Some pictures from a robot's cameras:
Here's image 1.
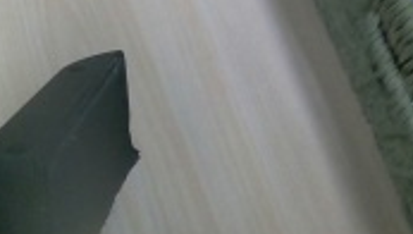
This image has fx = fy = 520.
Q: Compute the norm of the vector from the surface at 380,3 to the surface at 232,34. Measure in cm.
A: 12.2 cm.
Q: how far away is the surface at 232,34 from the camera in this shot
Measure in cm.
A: 26.1 cm.
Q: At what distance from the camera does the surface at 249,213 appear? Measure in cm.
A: 25.9 cm.
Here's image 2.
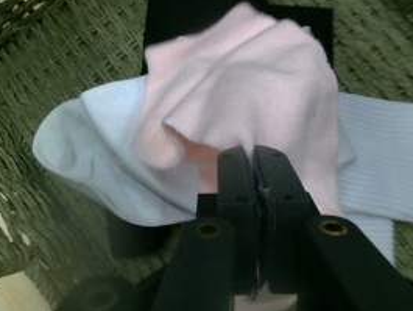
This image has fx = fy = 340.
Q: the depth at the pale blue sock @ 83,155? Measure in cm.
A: 20.4 cm.
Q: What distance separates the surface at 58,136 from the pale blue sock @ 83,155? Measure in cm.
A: 1.7 cm.
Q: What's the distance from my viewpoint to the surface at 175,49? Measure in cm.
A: 18.4 cm.
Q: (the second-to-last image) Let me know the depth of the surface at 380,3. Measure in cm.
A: 14.5 cm.
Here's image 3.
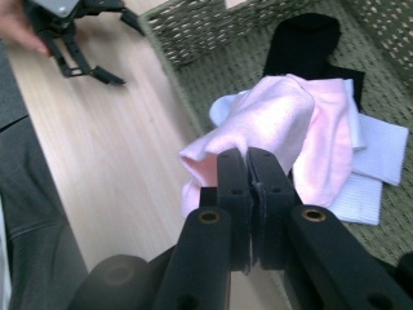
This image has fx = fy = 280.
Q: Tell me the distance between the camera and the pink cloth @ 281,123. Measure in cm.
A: 13.6 cm.
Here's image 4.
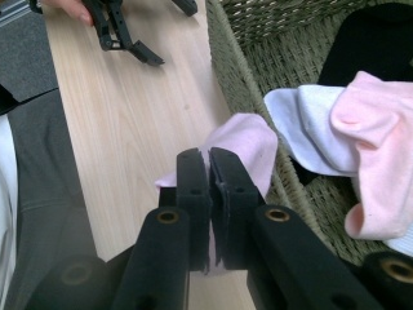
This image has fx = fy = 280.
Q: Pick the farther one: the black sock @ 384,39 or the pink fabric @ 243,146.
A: The black sock.
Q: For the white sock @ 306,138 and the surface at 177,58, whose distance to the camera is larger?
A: The surface at 177,58.
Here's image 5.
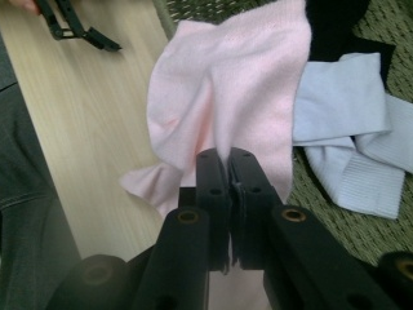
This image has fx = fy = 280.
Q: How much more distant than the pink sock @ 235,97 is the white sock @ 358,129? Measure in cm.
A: 14.8 cm.
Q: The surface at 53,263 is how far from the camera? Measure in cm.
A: 40.0 cm.
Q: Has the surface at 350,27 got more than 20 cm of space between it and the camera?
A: Yes.
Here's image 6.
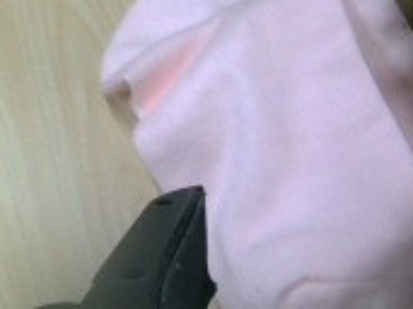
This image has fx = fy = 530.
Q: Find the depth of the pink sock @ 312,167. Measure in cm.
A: 15.2 cm.
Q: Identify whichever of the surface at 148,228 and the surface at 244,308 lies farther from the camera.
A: The surface at 244,308.
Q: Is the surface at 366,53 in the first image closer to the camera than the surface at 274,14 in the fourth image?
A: Yes.
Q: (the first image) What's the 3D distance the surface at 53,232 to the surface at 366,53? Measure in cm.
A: 14.7 cm.
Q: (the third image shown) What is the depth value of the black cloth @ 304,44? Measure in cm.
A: 33.8 cm.
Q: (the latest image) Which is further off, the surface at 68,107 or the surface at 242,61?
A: The surface at 68,107.
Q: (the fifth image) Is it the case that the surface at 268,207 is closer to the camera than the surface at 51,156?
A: Yes.
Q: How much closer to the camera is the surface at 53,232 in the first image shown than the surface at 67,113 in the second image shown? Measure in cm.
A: 12.5 cm.
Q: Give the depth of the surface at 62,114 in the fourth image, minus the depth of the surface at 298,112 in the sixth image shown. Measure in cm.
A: 26.0 cm.
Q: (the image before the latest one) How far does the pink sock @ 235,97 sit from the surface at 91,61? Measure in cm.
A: 29.3 cm.
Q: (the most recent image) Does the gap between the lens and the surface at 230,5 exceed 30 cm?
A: No.
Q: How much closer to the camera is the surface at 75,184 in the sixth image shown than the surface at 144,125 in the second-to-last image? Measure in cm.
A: 12.1 cm.
